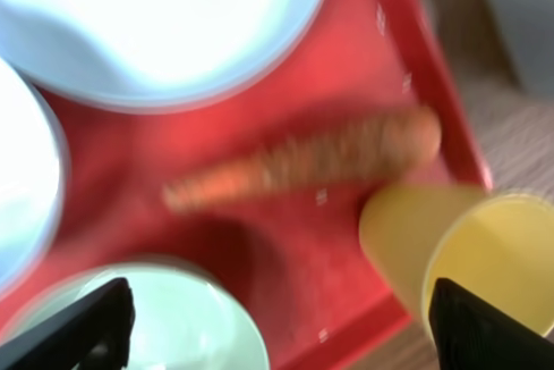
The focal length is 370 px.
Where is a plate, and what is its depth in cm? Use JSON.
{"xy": [139, 35], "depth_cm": 18.0}
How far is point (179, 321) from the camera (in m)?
0.207
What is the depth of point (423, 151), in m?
0.187
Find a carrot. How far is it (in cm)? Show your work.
Pixel: (383, 144)
Opposite edges: (164, 196), (440, 133)
Size in pixels = √((440 - 164)² + (196 - 133)²) = 283 px
Physical size ≈ 14.4 cm
Depth = focal length × physical size / size in pixels = 370 × 14.4 / 283 = 18.8 cm
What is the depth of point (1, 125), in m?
0.172
